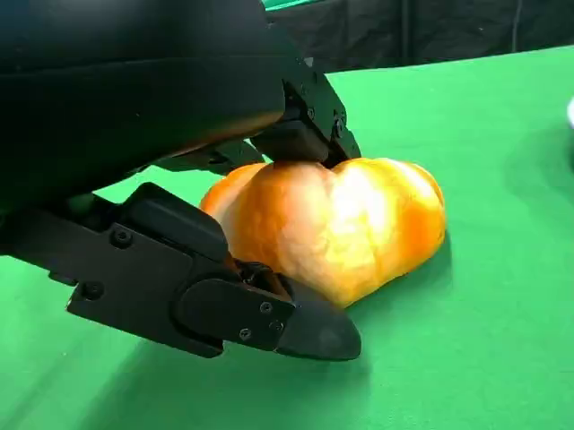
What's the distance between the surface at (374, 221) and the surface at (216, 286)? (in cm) About 6.0 centimetres.
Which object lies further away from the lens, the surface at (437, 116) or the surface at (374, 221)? The surface at (437, 116).
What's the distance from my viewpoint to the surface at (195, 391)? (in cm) About 12.2 centimetres.
